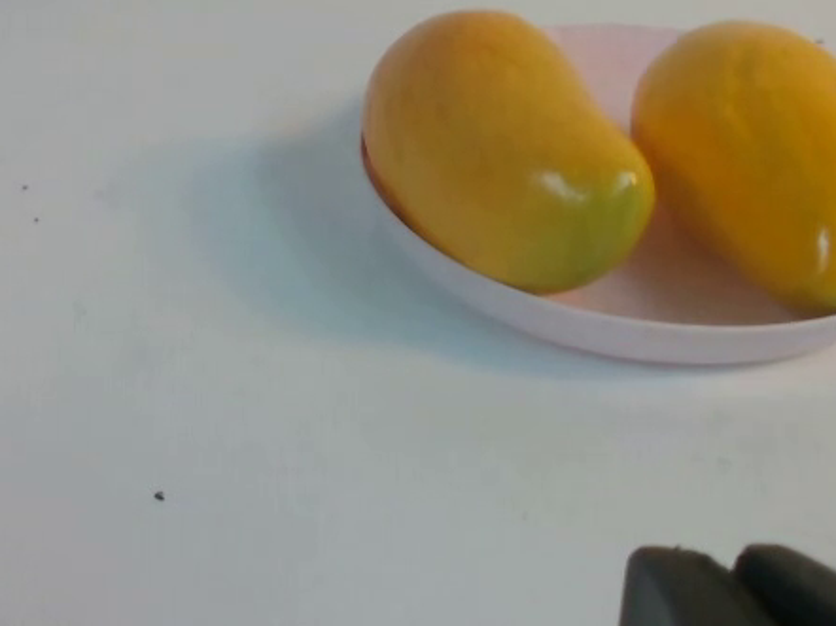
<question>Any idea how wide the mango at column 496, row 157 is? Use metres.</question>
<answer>about 0.059 metres</answer>
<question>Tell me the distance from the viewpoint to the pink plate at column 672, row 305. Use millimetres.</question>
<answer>about 332 millimetres</answer>
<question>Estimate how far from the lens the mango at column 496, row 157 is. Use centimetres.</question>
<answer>about 29.9 centimetres</answer>
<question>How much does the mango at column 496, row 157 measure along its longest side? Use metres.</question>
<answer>about 0.092 metres</answer>
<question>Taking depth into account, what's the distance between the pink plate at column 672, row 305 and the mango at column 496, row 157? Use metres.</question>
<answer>about 0.075 metres</answer>
